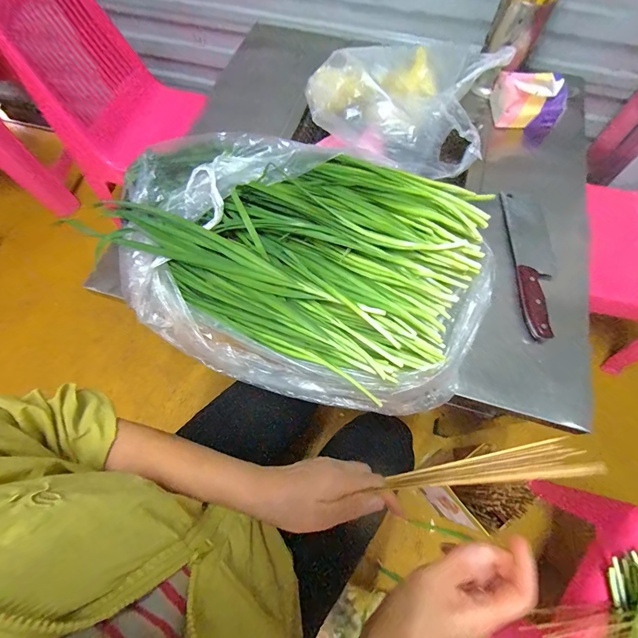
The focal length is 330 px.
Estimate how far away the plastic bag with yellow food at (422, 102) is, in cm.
61.6
